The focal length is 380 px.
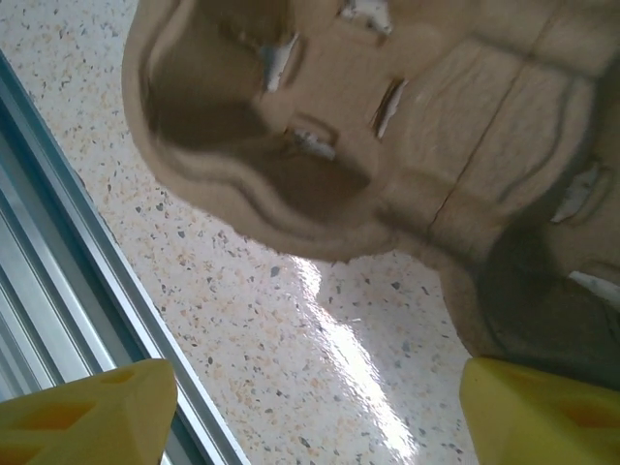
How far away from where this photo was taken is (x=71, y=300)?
19.5 cm

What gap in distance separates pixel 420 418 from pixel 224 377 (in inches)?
3.32

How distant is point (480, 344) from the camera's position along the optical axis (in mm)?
87

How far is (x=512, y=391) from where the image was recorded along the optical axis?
2.81 inches

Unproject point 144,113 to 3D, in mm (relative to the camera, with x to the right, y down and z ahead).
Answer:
(-51, -38, 115)

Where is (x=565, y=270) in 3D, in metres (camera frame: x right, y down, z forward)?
(0.073, 0.010, 0.108)

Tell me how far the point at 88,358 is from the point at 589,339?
0.702ft

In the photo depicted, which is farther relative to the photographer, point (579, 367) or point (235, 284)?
point (235, 284)

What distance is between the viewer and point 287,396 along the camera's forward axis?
6.21 inches

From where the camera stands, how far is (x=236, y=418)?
16.7 centimetres

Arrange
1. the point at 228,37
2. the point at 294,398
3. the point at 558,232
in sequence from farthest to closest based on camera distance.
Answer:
the point at 294,398 > the point at 228,37 > the point at 558,232

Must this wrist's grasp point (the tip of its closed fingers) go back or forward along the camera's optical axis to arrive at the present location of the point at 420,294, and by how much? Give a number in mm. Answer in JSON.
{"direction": "forward", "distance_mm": 42}

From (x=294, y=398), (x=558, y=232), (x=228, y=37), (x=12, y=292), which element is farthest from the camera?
(x=12, y=292)

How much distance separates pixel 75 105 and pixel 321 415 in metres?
0.184

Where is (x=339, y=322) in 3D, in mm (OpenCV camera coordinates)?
(11, 33, 147)

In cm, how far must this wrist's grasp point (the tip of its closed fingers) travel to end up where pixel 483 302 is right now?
4.3

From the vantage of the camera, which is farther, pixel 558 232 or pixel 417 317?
pixel 417 317

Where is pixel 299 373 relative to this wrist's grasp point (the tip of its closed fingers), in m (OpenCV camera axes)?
(-0.006, 0.021, 0.062)

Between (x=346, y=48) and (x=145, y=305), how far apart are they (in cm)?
14.2

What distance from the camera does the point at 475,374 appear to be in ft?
0.280

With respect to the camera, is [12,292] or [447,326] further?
[12,292]

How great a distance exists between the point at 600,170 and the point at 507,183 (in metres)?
0.041

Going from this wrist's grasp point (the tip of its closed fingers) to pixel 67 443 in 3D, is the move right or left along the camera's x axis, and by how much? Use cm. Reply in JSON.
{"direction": "left", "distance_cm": 3.8}

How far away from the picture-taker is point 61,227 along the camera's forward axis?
197 mm

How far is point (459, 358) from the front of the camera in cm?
13.3

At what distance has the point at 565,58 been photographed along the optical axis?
0.077 meters
